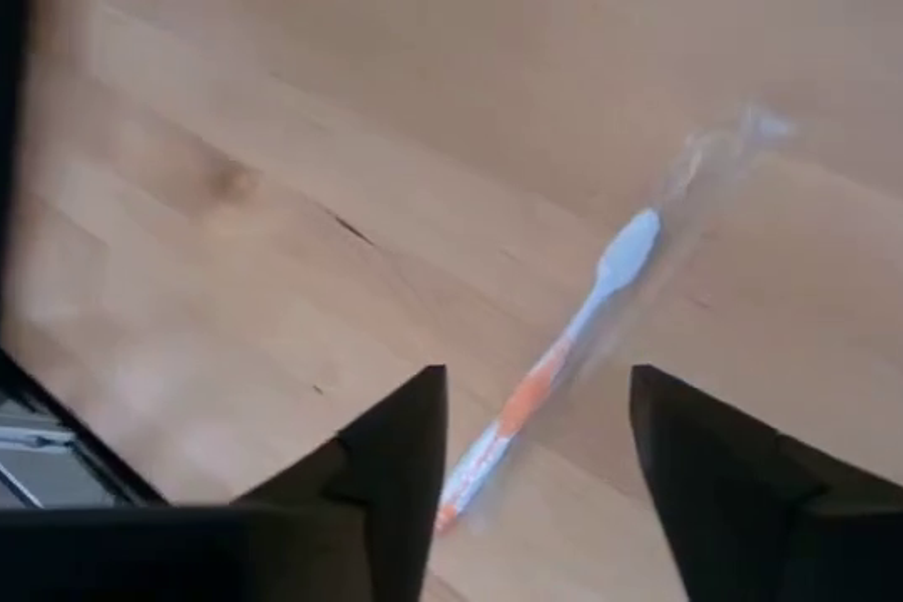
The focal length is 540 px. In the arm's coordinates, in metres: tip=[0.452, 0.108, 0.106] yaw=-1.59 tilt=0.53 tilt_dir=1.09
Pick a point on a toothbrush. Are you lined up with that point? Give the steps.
Toothbrush: pixel (624, 258)
Going straight down, the gripper lands at: (656, 313)
Error right in the image ≈ -0.008 m
Error up in the image ≈ 0.021 m
Image right, in the arm's axes = (cos(yaw), sin(yaw)) = (cos(-1.59), sin(-1.59)) = (-0.019, -1.000)
Image up, in the arm's axes = (-sin(yaw), cos(yaw)) = (1.000, -0.019)
Move = error right * image right + error up * image up = -0.008 * (-0.019, -1.000) + 0.021 * (1.000, -0.019) = (0.021, 0.008) m
New position = tip + move = (0.452, 0.108) + (0.021, 0.008) = (0.473, 0.116) m
Distance to move = sqrt(0.021^2 + 0.008^2) = 0.022 m
Lined up (within 0.02 m)? 0.022 >= 0.02, so no
